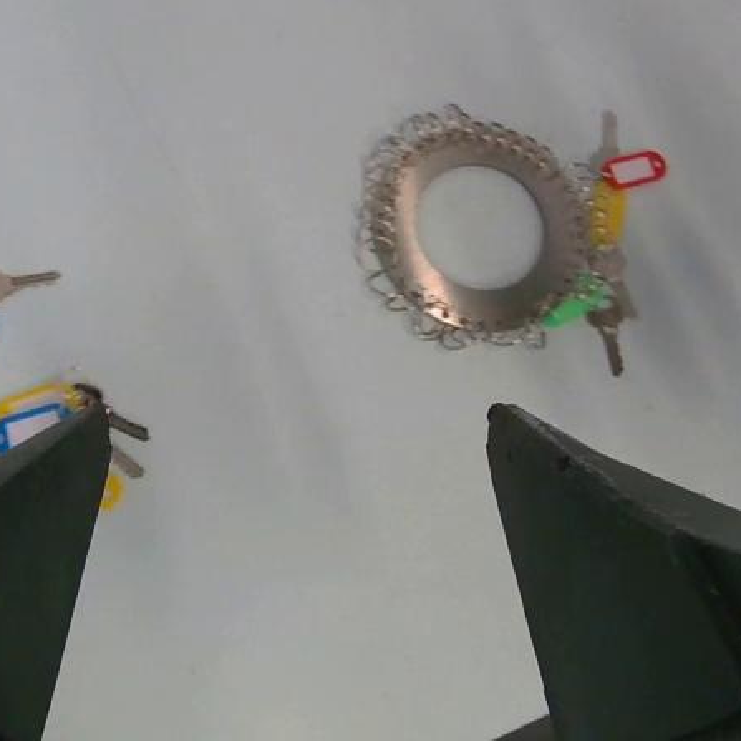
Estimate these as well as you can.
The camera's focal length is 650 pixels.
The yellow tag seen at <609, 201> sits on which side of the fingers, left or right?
From what I can see, right.
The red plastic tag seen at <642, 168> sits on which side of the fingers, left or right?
From what I can see, right.
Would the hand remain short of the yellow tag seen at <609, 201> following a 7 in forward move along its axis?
yes
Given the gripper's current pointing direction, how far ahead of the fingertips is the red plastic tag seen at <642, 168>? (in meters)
About 0.286 m, forward only.
